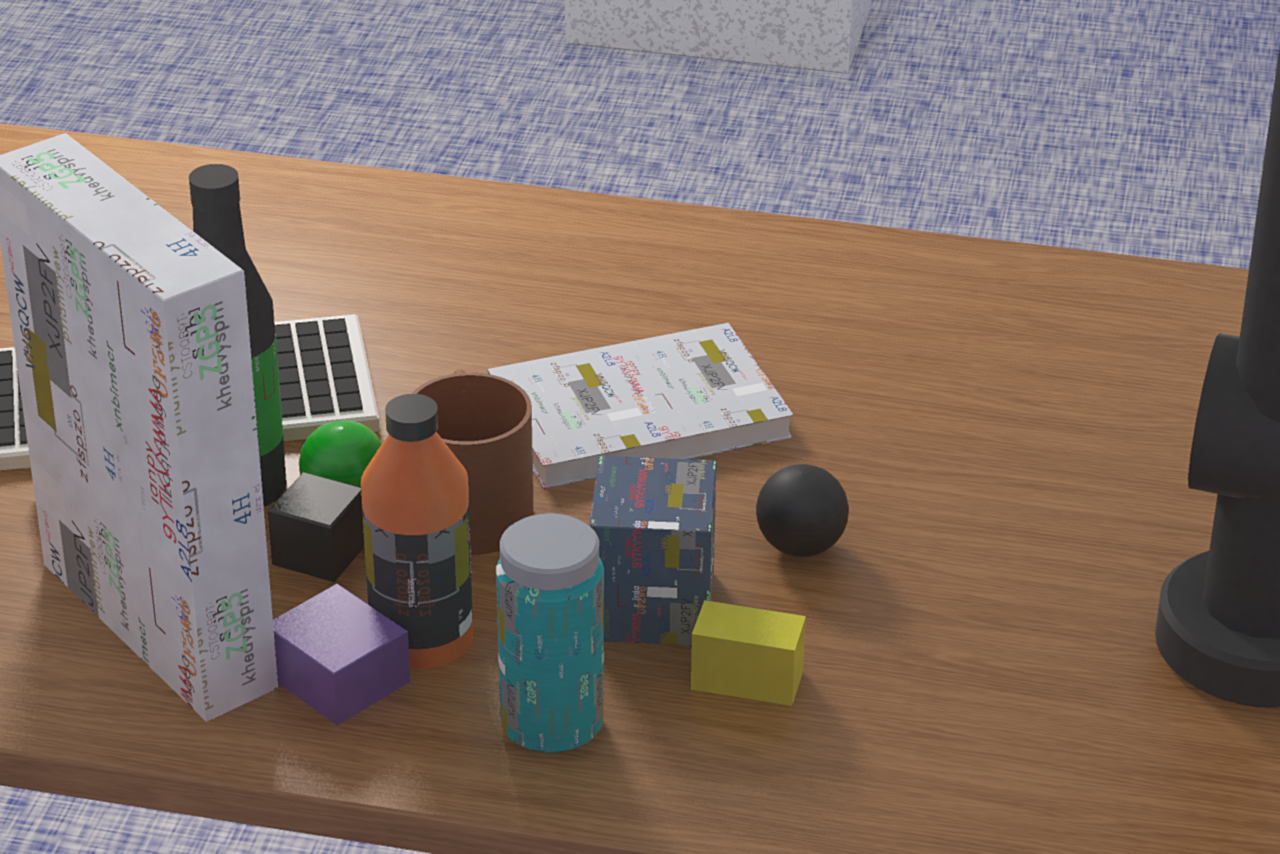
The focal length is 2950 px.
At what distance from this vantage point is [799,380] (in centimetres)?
202.0

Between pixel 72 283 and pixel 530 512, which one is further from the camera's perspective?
pixel 530 512

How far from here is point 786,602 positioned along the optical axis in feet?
5.964

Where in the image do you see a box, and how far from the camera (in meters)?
[340,654], 1.711 meters

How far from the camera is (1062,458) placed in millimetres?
1946

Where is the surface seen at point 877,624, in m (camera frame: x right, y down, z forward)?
(0.145, 0.121, 1.801)

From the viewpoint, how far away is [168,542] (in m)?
1.669

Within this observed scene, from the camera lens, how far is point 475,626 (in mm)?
1797

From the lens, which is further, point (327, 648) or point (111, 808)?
point (111, 808)

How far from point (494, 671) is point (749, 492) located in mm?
242

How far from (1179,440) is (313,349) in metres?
0.589

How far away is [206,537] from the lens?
165.3 centimetres

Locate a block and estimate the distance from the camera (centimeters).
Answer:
(747, 652), 172.3 centimeters

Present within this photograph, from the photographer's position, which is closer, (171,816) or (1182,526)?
(1182,526)

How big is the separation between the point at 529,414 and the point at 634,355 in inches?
7.56

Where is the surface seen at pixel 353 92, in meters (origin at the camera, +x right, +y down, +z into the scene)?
(-0.411, -0.480, 4.225)

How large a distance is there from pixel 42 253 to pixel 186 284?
0.138m

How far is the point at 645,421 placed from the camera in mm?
1945

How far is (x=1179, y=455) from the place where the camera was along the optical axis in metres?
1.950
